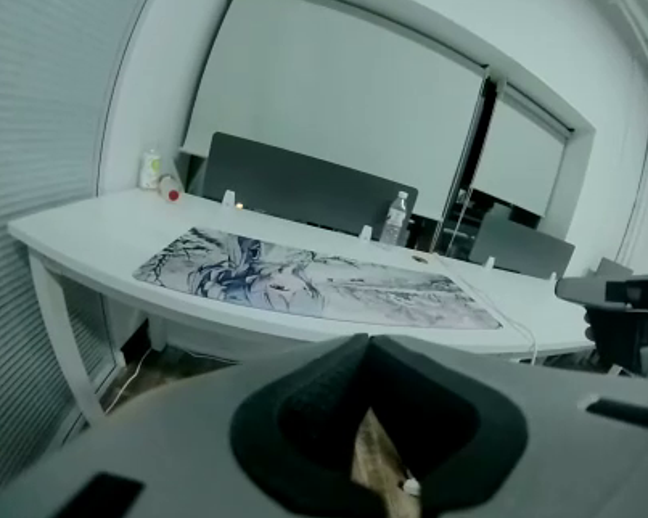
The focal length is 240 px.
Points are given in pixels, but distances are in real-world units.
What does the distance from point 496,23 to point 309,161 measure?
1.12 meters

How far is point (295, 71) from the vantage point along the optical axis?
83.2 cm

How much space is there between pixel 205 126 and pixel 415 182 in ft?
3.19

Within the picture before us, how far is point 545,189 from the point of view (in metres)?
1.15

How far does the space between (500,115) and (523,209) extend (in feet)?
2.09

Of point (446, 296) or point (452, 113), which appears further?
point (452, 113)

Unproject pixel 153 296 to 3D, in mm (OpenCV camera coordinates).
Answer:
(-276, 67, 371)

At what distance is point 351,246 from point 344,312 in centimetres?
39.0

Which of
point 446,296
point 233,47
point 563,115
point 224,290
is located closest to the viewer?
point 224,290

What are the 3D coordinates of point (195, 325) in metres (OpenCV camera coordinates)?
(-0.211, 0.112, 0.390)

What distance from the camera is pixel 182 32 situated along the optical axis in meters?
0.61

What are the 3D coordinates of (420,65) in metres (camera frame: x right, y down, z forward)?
(0.410, -0.874, 0.822)

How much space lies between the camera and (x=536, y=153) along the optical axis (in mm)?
1053

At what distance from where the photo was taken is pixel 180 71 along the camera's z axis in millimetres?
721

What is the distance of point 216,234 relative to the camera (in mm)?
628

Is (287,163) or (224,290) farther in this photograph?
(287,163)

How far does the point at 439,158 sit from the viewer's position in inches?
39.23

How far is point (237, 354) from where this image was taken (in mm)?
1156

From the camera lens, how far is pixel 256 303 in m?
0.42

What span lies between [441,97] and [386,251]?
78.6cm

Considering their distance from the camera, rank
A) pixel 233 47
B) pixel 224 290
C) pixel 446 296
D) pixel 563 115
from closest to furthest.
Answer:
pixel 224 290 < pixel 446 296 < pixel 233 47 < pixel 563 115

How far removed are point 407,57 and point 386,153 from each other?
18.46 inches

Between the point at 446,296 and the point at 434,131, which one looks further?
the point at 434,131
